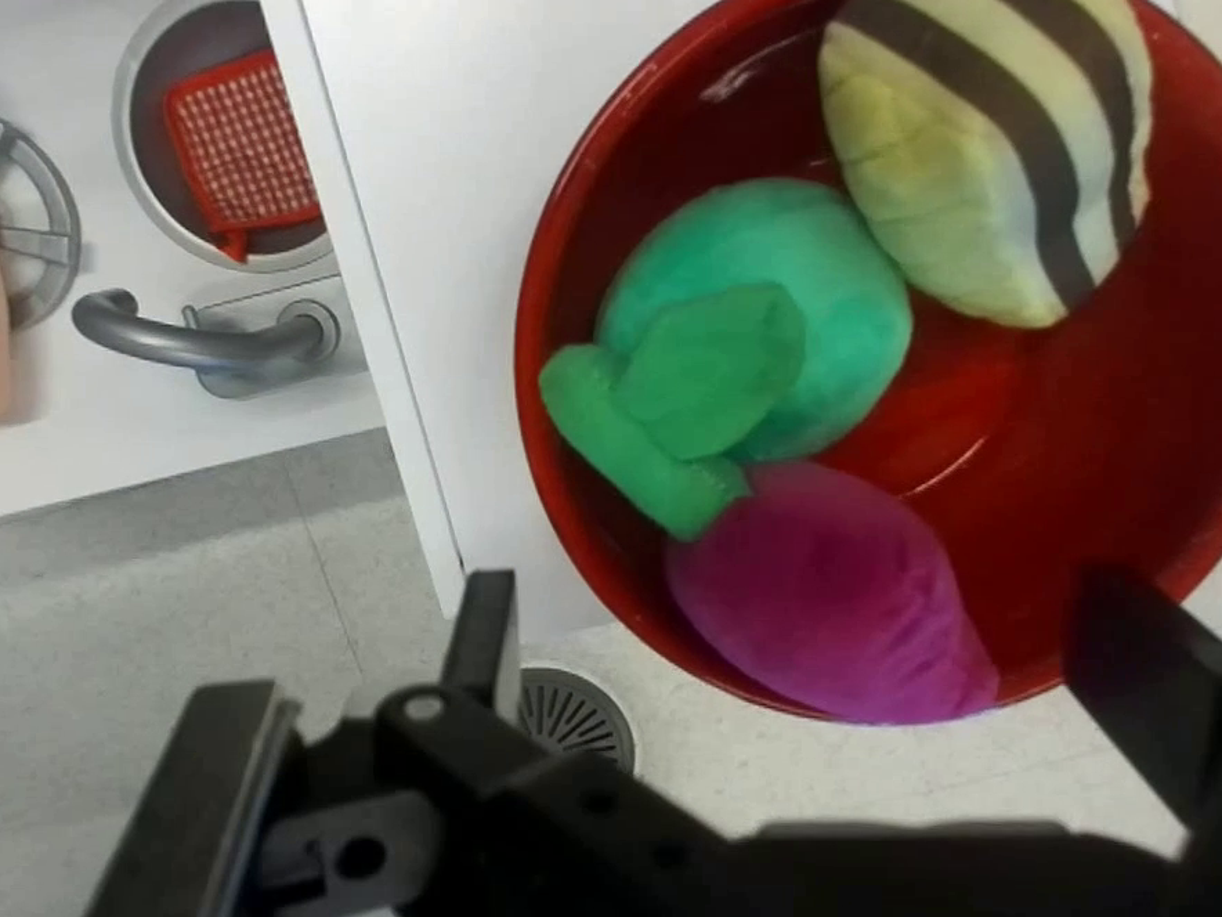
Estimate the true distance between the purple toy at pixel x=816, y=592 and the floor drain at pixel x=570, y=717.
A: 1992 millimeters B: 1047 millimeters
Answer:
B
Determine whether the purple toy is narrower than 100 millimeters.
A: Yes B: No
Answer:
A
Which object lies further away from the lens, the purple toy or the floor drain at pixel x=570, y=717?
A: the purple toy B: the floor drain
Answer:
B
